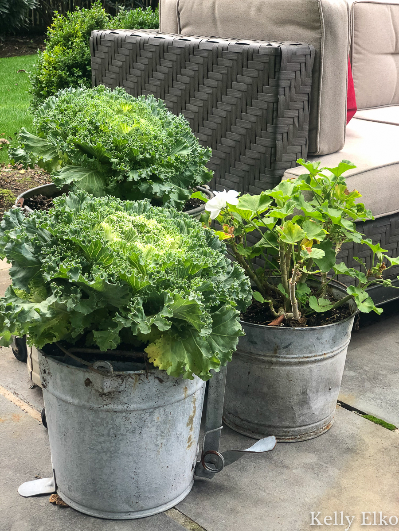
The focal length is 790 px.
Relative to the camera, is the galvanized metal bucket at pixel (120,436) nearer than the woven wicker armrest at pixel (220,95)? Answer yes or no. yes
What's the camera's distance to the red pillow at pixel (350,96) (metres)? approximately 2.323 m
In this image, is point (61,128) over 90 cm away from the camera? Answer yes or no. yes
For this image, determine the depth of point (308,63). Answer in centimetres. approximately 187.8 cm
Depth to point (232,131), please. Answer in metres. approximately 1.994 m
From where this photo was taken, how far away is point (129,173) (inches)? approximately 65.7 in
